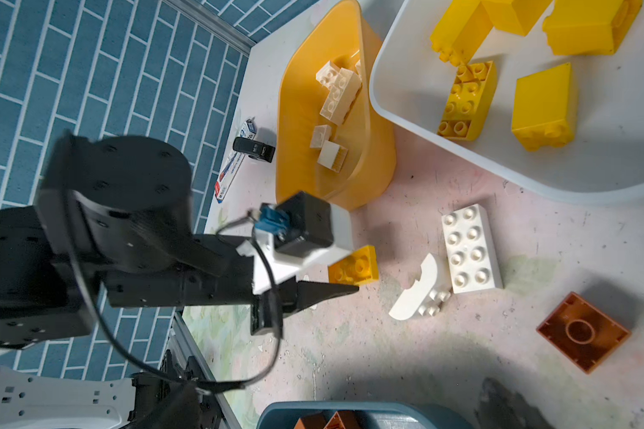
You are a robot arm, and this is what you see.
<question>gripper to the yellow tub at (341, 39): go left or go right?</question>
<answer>Looks like right.</answer>
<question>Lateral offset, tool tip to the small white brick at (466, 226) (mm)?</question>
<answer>Should be 111 millimeters to the right.</answer>
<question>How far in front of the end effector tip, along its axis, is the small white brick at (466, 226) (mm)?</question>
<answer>That'd be 147 millimeters.</answer>
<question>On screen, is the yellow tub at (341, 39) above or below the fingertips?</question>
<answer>The yellow tub at (341, 39) appears above the fingertips in the photo.</answer>
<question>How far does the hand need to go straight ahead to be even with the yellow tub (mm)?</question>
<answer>Approx. 399 millimeters.</answer>
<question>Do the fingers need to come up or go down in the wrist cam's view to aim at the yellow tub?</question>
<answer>Up, toward the yellow tub.</answer>
